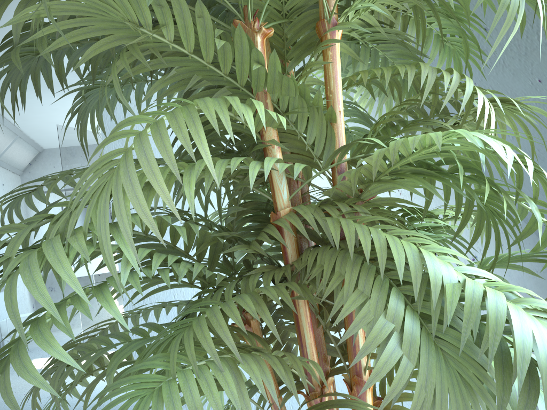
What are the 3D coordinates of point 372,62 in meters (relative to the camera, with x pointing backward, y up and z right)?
(-0.87, 0.26, 0.18)

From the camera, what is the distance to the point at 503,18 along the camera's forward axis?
136 cm

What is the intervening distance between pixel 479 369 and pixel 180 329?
31 centimetres

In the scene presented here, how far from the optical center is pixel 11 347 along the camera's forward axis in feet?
1.41

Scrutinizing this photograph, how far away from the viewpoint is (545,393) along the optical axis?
1.12ft

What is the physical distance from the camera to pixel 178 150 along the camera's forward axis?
2.84 feet

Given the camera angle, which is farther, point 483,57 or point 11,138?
point 11,138

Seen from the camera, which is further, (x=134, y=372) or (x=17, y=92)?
(x=17, y=92)

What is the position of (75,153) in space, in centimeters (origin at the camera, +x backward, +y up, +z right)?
(-165, 18, -69)

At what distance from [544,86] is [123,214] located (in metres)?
1.43

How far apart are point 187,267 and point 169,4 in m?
0.35

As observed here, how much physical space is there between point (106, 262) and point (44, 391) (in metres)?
1.39

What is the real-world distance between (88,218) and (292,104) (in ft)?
1.03

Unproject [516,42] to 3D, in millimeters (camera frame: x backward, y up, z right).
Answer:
(-1384, 474, 709)

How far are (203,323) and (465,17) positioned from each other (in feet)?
2.21

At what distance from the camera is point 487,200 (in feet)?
2.01

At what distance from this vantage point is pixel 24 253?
0.45 metres

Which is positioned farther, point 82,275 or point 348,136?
point 82,275

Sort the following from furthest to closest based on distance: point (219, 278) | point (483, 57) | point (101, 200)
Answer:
point (483, 57) → point (219, 278) → point (101, 200)

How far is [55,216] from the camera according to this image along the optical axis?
50cm

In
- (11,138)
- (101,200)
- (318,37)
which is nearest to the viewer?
(101,200)

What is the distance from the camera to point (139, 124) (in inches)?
66.7

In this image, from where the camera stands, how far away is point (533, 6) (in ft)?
2.22
